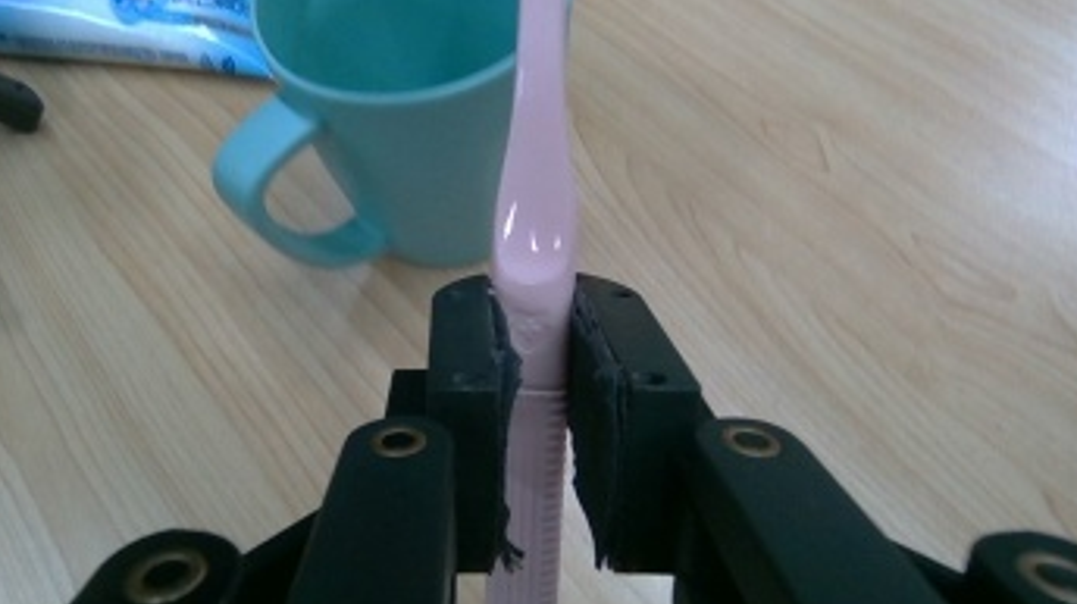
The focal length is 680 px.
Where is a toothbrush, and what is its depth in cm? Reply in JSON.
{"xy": [533, 239], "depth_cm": 9.6}
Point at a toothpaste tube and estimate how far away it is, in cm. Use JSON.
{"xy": [161, 20], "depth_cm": 29.3}
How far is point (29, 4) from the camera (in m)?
0.297
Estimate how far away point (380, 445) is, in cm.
7.0
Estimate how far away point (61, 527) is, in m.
0.225
